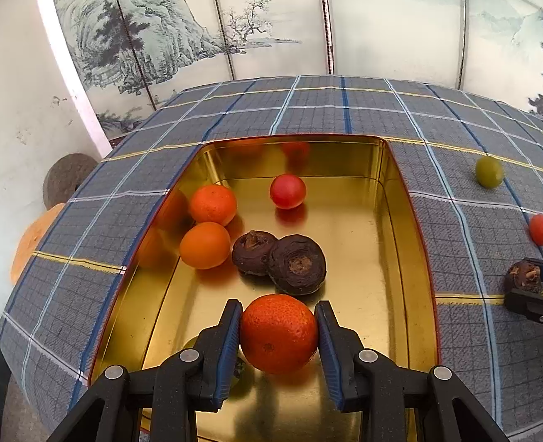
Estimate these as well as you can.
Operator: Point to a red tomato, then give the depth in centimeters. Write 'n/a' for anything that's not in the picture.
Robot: x=287, y=192, 21.0 cm
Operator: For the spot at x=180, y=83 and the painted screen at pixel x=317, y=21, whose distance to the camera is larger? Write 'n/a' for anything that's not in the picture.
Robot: The spot at x=180, y=83.
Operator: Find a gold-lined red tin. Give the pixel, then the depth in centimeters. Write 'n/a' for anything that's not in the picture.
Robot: x=413, y=225, 13.9 cm
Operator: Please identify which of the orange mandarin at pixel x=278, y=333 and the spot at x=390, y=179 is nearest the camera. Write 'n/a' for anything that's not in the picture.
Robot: The orange mandarin at pixel x=278, y=333.
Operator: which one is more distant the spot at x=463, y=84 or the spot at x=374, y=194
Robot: The spot at x=463, y=84.
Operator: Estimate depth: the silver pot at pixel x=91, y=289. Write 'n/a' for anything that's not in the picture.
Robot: n/a
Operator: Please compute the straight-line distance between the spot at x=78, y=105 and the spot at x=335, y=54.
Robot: 155.5 cm.
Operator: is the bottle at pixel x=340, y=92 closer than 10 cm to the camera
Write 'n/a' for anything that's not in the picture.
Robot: n/a
